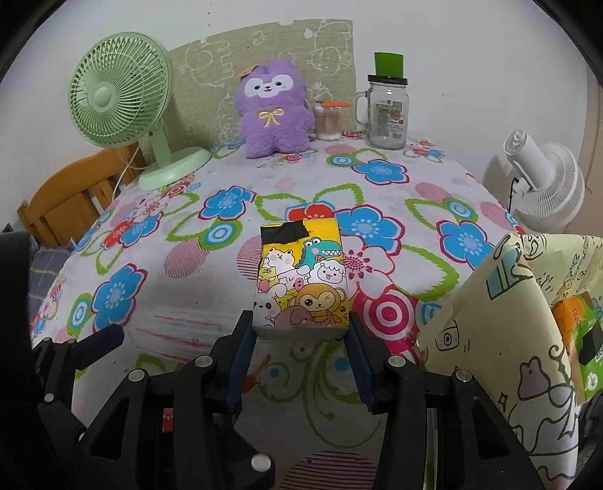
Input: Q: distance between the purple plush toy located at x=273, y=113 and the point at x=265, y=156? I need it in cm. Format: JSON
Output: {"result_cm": 8.0}
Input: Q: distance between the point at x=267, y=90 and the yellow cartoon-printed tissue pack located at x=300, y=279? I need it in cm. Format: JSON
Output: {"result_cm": 37.6}
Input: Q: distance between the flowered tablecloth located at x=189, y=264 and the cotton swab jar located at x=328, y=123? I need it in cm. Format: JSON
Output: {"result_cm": 36.6}
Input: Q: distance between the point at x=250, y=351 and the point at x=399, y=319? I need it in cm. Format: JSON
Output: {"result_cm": 10.3}
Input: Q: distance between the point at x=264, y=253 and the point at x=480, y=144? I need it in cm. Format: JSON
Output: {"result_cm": 70.3}
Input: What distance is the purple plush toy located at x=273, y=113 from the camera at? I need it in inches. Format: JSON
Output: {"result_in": 13.3}
